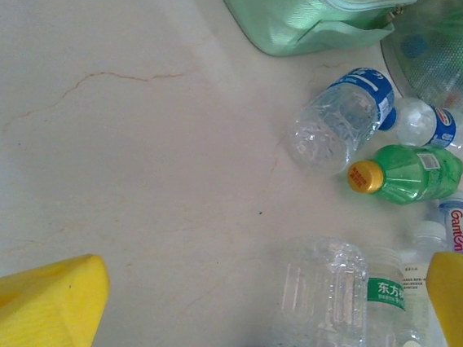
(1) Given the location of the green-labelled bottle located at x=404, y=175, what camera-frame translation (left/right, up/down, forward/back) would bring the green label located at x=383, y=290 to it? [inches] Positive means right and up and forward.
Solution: (1.6, 3.3, 2.1)
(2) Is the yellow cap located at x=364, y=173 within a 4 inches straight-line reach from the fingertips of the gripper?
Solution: No.
